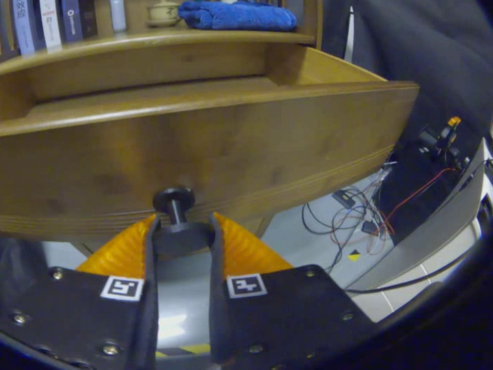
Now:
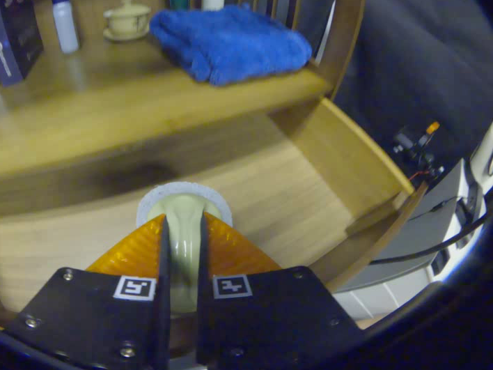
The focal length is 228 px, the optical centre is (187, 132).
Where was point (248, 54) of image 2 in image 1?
[238, 10]
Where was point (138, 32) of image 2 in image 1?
[170, 18]
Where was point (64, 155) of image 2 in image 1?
[105, 45]
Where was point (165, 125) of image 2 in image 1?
[175, 37]
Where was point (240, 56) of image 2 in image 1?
[232, 10]
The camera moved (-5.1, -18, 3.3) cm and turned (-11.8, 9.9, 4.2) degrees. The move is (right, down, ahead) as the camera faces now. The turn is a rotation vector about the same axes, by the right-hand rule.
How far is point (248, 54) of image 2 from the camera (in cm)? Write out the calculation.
In image 1: (238, 10)
Lens distortion: too large to triangulate
Depth ≈ 21.7 cm
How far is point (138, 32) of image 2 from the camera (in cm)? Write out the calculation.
In image 1: (170, 18)
Lens distortion: too large to triangulate
Depth ≈ 33.5 cm
